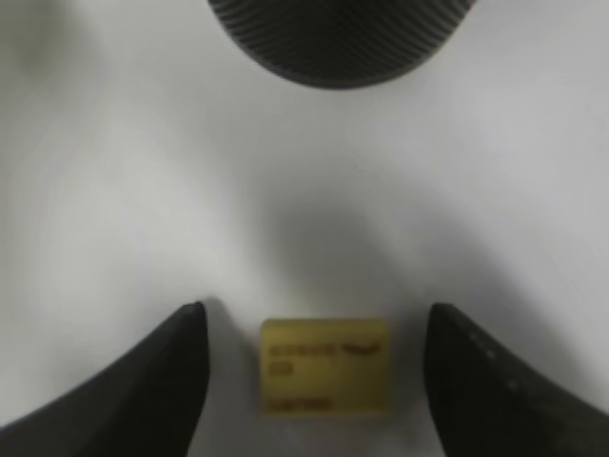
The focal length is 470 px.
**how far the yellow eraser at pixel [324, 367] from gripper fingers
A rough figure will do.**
Around 1 centimeter

